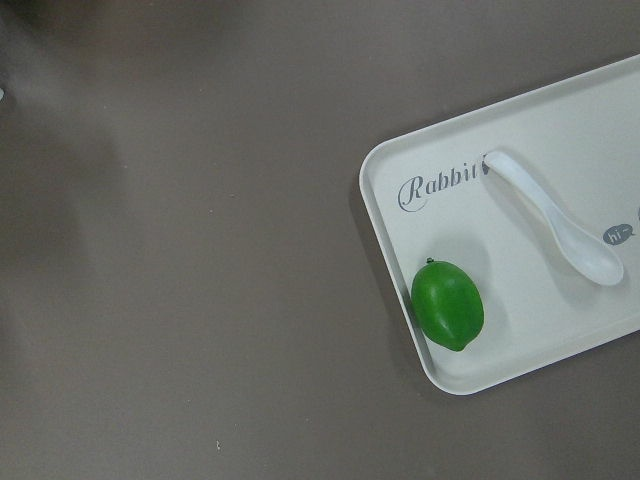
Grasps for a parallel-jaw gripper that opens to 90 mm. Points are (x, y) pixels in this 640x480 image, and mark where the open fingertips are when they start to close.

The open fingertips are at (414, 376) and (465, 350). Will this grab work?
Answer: No

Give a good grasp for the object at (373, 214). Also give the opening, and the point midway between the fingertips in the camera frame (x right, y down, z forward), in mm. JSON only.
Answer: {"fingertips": [[368, 251], [396, 241]], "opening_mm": 25, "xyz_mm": [52, 3, 390]}

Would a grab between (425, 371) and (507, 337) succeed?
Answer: No

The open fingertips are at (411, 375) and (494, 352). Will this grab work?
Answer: No

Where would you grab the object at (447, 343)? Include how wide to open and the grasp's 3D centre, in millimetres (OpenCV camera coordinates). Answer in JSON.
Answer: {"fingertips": [[399, 314], [480, 290]], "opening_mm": 70, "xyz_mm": [98, 49, 380]}

